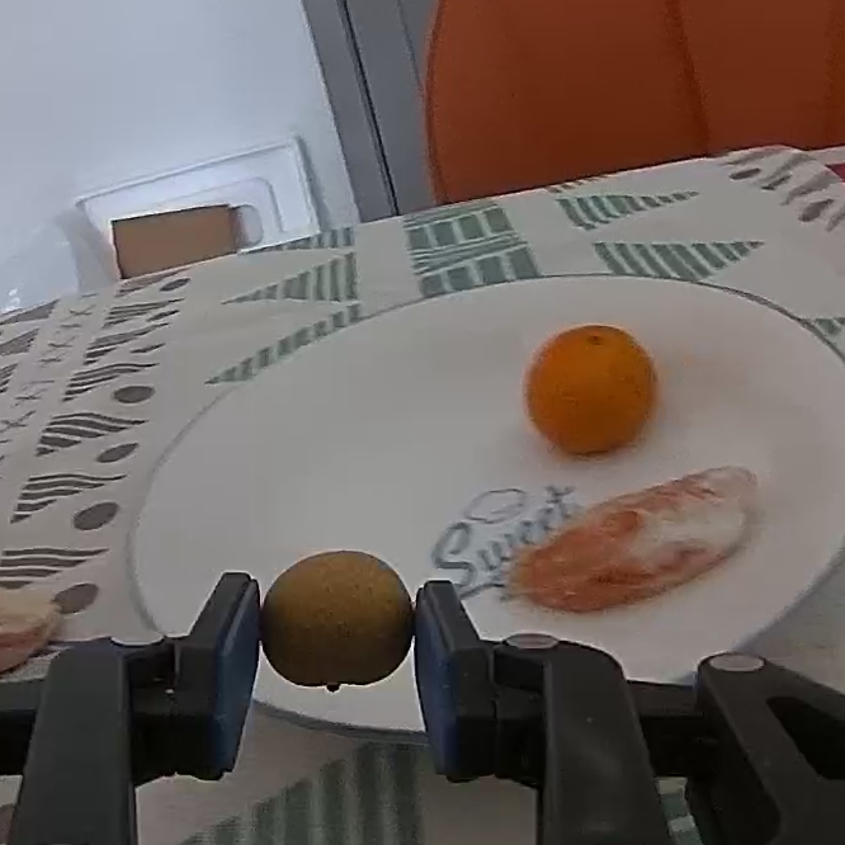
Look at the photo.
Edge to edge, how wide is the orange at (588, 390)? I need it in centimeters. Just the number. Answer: 4.2
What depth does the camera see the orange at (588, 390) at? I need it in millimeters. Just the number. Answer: 280
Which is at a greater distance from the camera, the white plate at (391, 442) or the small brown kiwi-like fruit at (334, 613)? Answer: white plate
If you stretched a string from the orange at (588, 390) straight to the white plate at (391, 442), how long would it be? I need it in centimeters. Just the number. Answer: 7.1
